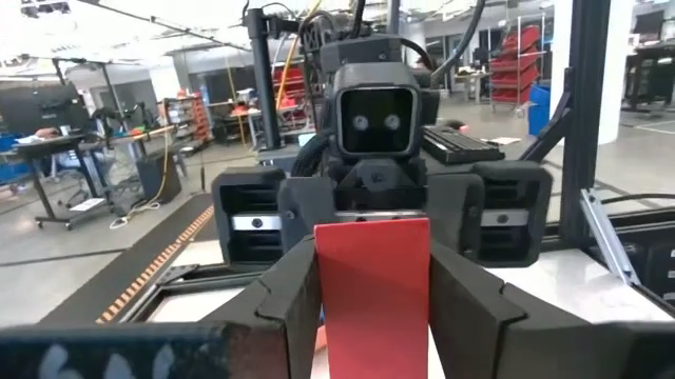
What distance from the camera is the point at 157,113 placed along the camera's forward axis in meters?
4.898

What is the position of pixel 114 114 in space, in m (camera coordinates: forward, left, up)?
(4.285, 2.861, 0.995)

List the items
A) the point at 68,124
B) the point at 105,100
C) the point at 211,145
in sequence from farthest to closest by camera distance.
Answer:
the point at 211,145 → the point at 105,100 → the point at 68,124

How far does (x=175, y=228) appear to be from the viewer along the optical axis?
10.597 feet

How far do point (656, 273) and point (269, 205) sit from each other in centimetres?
69.5

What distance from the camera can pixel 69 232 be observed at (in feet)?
11.450

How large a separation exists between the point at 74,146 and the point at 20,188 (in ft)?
5.873

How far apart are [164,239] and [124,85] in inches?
112.81

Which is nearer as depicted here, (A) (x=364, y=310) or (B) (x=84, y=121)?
(A) (x=364, y=310)

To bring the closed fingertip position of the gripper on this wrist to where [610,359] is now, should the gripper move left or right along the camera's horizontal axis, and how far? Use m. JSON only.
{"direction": "right", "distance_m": 0.021}

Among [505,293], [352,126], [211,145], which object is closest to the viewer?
[505,293]

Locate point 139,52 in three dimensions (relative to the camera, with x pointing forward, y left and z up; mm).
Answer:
(4704, 2790, 1958)

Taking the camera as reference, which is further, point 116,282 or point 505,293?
point 116,282

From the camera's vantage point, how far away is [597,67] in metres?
0.492

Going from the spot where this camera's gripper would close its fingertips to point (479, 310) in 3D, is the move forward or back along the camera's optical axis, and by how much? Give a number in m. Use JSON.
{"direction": "back", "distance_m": 0.042}

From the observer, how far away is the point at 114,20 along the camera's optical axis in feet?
13.870

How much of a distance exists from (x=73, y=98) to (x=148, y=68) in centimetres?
142.5

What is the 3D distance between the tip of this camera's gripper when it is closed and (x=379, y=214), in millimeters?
74

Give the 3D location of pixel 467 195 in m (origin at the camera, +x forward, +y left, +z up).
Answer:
(0.165, -0.062, -0.001)

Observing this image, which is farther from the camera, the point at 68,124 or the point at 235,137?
the point at 235,137

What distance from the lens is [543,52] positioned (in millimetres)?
4318

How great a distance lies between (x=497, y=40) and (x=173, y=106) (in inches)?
187.55

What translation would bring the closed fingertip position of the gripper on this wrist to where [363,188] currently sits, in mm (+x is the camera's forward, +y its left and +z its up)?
(82, -3, 21)

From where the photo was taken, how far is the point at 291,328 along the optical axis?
63 millimetres

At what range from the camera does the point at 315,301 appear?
0.085 metres

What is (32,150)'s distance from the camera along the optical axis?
10.800ft

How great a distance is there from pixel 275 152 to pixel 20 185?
17.408ft
